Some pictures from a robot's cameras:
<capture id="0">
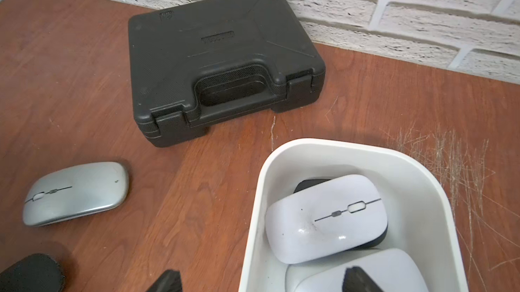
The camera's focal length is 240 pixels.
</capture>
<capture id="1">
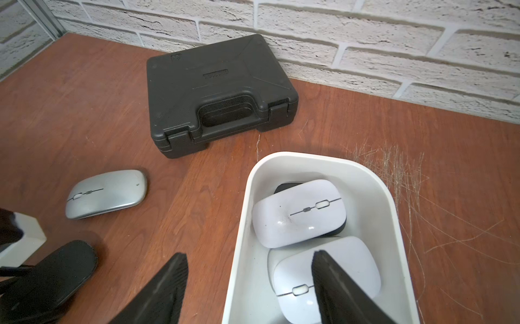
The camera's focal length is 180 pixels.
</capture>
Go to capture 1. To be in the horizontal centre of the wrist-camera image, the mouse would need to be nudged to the right.
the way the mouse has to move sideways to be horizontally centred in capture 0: right.
